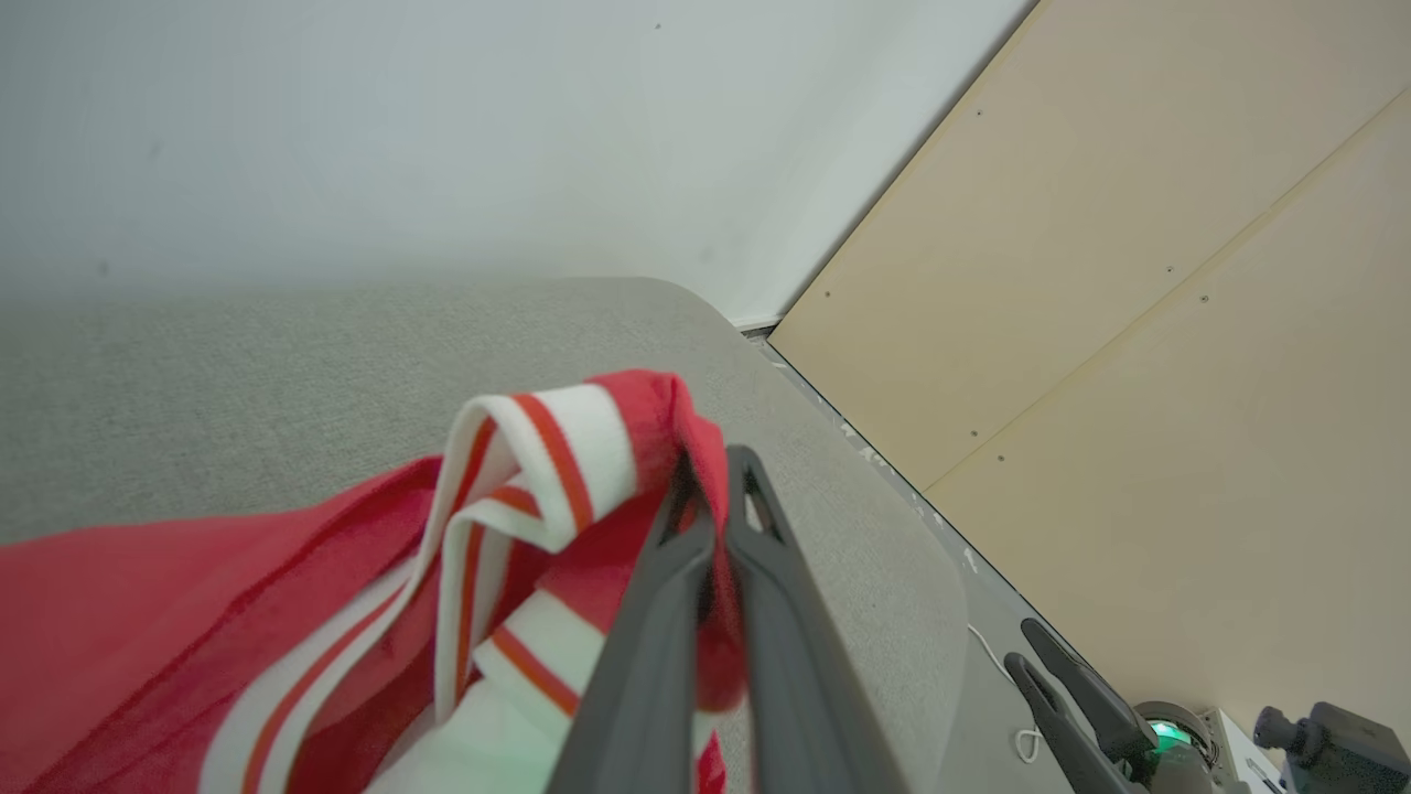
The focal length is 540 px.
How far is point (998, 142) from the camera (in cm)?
101.6
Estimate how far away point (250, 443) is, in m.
0.25
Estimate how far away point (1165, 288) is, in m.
0.95
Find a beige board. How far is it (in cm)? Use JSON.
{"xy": [1153, 111], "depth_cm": 89.0}
